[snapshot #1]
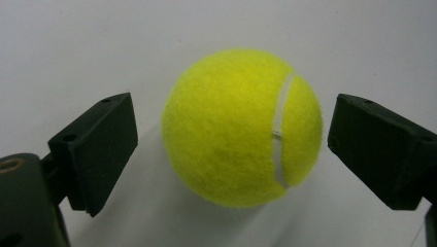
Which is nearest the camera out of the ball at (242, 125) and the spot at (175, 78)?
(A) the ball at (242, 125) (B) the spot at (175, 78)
A
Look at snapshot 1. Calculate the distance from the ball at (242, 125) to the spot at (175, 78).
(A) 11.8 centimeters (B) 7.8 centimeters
B
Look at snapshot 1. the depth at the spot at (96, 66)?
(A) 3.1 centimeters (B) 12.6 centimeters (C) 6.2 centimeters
B
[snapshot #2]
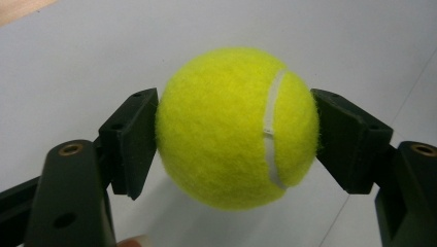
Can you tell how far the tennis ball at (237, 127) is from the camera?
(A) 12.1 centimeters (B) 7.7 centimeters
B
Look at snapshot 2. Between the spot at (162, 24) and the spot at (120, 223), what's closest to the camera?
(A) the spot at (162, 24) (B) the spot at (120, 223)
B
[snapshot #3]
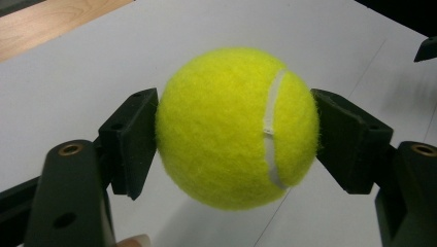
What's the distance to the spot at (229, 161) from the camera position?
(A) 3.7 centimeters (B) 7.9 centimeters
B
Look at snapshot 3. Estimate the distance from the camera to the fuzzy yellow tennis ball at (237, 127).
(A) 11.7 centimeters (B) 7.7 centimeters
B
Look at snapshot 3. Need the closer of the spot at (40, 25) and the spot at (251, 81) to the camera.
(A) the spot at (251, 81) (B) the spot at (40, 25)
A
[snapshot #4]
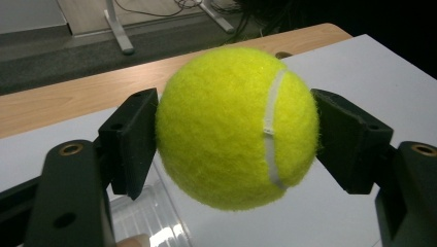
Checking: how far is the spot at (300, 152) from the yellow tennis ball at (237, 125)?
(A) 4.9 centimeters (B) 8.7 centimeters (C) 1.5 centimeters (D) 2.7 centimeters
D
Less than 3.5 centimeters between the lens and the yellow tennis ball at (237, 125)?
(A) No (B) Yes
A
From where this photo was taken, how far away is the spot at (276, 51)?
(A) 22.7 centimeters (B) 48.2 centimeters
B
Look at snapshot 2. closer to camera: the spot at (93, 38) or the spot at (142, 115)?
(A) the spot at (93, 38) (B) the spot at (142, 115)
B
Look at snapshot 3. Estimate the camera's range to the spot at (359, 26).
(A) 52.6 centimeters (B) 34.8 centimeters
B
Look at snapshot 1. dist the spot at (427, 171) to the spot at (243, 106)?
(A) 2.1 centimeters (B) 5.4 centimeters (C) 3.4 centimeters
B
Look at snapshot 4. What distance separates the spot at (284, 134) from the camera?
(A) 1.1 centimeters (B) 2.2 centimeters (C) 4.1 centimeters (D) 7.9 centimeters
D
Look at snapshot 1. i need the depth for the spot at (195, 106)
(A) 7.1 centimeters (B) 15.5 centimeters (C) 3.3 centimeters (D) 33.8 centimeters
A
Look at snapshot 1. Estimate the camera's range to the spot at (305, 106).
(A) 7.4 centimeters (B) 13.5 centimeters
A
